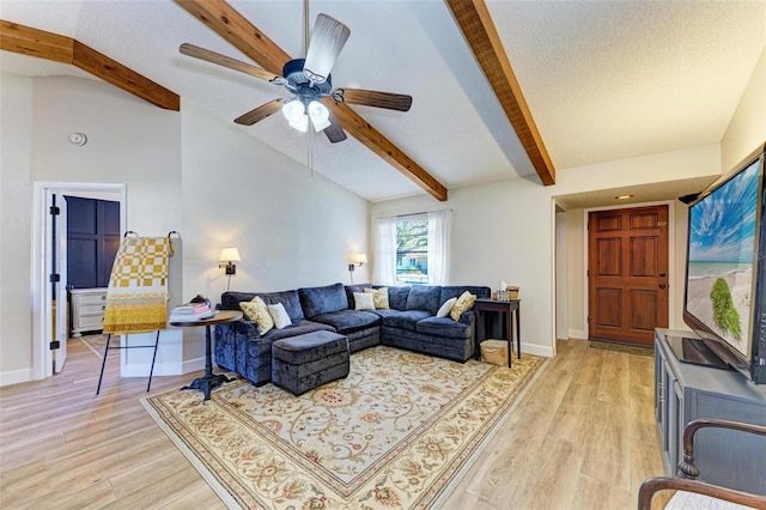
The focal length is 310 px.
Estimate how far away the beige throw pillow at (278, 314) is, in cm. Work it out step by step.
Endpoints: (274, 303), (284, 328)
Actual size ~ 31.3 cm
Size in the image = sqrt((284 - 274)**2 + (328 - 303)**2) = 27 px
Depth = focal length * actual size / size in the image = 310 * 31.3 / 27 = 359.4 cm
